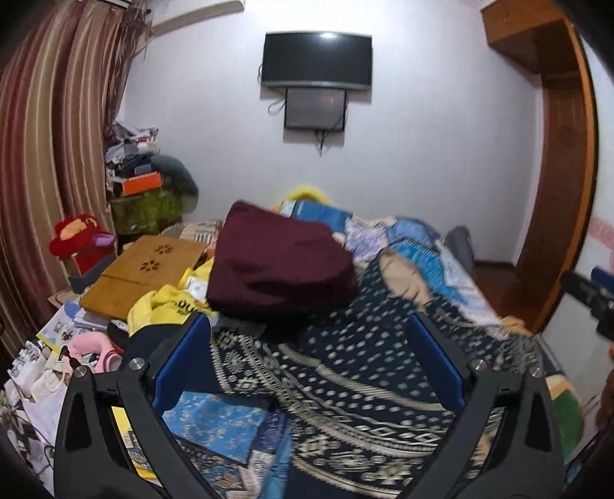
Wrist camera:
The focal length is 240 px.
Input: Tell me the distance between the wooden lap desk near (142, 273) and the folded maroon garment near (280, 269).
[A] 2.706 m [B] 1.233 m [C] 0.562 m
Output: C
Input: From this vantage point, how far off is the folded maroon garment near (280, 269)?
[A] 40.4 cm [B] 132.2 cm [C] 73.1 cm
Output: A
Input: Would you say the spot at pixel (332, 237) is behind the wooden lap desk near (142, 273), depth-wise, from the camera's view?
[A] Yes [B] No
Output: B
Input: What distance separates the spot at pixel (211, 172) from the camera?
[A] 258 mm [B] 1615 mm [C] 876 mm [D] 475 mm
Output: B
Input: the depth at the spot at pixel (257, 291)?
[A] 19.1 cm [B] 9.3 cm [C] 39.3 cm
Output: C
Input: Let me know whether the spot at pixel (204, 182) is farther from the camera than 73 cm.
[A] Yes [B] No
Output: A
